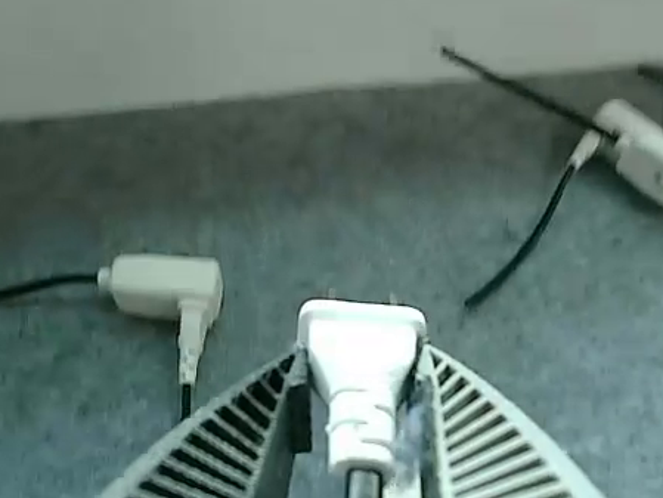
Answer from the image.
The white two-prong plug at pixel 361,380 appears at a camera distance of 129 mm.
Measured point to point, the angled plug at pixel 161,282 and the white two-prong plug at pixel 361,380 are 206 mm apart.
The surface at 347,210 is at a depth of 387 mm.
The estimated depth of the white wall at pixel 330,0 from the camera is 402 mm.
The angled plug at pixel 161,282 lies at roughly 317 mm from the camera.
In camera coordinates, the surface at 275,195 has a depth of 390 mm.
